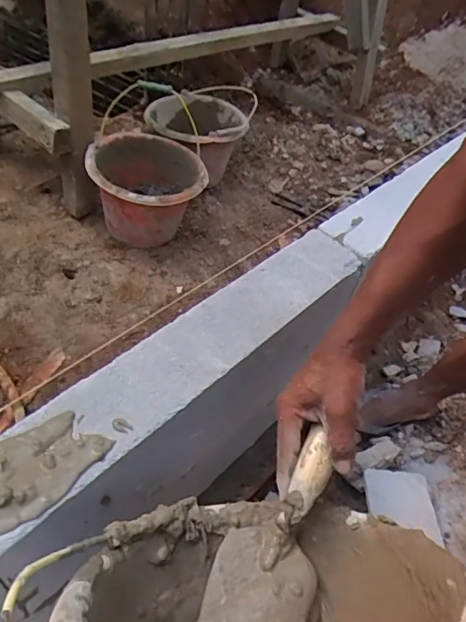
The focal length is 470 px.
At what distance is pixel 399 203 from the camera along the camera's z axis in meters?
0.860

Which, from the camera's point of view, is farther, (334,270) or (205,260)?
(205,260)

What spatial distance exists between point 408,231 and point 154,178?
101.4 centimetres

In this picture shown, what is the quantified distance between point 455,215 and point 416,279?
64mm

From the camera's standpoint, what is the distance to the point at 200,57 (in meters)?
1.751

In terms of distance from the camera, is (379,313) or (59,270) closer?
(379,313)

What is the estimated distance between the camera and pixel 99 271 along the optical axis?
1198mm

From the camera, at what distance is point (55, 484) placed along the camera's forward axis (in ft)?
1.447

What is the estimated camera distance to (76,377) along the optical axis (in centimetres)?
100.8

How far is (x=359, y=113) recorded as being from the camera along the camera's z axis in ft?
6.707

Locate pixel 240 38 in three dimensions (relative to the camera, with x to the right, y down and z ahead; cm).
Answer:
(3.0, -103.3, 180.3)

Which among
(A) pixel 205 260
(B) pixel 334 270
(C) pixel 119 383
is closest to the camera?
(C) pixel 119 383

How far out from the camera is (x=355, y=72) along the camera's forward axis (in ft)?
6.924

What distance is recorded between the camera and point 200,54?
1.734 m

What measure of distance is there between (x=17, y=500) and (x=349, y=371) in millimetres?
322

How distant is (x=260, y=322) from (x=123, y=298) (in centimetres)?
61.8

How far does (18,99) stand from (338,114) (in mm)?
1321

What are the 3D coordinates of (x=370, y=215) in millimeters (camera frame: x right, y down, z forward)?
(235, -164, 813)

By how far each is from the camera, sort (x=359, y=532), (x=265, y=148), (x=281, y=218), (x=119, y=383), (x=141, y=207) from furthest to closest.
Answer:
(x=265, y=148), (x=281, y=218), (x=141, y=207), (x=119, y=383), (x=359, y=532)

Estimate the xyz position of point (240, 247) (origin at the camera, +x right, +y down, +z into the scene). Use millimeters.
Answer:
(22, -180, 1354)

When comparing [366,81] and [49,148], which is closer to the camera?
[49,148]

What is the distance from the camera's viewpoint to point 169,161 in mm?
1294

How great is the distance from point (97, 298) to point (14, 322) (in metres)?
0.194
